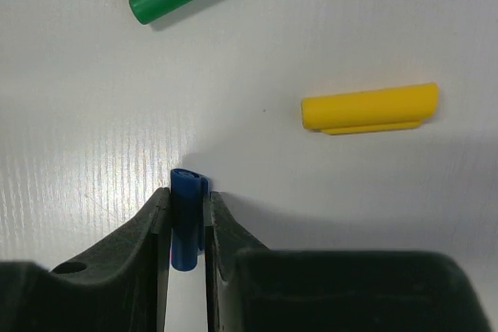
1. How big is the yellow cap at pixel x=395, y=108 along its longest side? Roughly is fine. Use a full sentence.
Measured end to end, the yellow cap at pixel x=395, y=108 is approximately 0.04 meters.
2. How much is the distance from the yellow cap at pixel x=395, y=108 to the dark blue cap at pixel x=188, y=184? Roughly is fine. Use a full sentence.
As the crow flies, the yellow cap at pixel x=395, y=108 to the dark blue cap at pixel x=188, y=184 is 0.08 meters.
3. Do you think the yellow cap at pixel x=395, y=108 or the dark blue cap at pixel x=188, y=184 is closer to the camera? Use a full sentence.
Measured from the camera, the closer of the yellow cap at pixel x=395, y=108 and the dark blue cap at pixel x=188, y=184 is the yellow cap.
